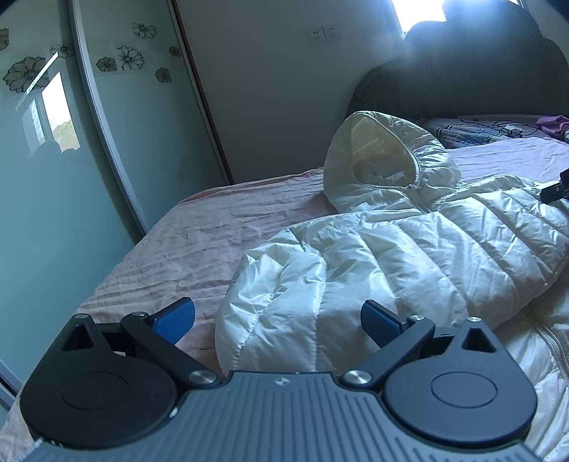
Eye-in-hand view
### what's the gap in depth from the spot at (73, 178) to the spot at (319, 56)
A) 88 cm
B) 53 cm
B) 53 cm

